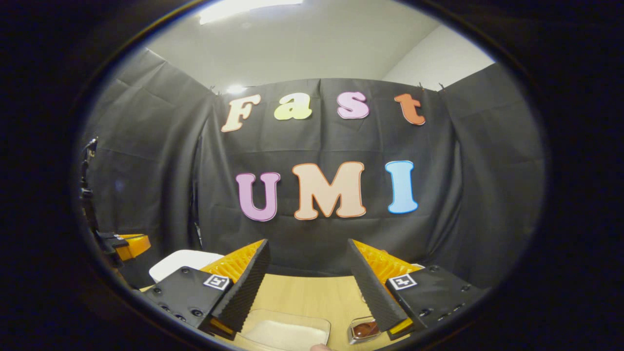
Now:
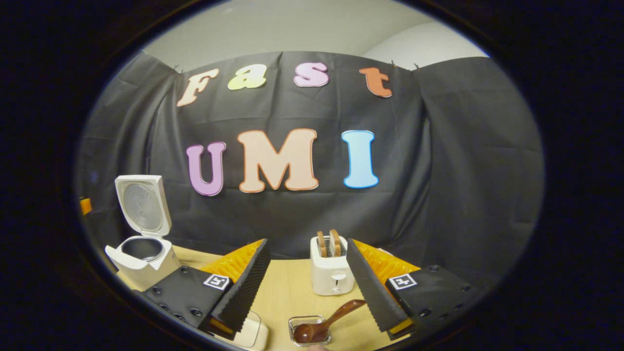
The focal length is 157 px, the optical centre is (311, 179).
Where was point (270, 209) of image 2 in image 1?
[321, 234]
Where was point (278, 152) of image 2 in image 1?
[330, 184]
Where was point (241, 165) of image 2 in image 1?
[296, 195]
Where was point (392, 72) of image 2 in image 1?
[422, 97]
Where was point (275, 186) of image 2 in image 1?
[327, 214]
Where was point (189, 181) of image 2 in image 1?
[239, 206]
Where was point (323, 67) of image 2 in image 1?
[362, 97]
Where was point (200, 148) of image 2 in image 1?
[251, 176]
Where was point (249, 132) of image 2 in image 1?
[303, 165]
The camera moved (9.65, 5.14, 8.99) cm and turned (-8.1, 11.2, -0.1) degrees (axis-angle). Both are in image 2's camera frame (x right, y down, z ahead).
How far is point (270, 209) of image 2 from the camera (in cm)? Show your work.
Same point in image 1: (321, 234)
Lens distortion: too large to triangulate
Estimated depth ≈ 70.3 cm
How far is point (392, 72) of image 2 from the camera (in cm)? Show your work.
Same point in image 1: (422, 97)
Lens distortion: too large to triangulate
Estimated depth ≈ 82.8 cm
